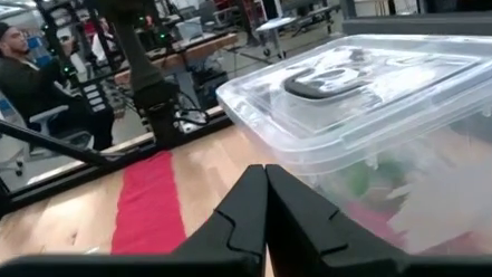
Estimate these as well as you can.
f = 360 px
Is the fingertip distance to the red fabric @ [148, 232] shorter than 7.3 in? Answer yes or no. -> No
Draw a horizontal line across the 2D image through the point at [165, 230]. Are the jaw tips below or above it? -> Above
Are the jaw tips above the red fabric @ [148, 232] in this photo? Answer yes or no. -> Yes
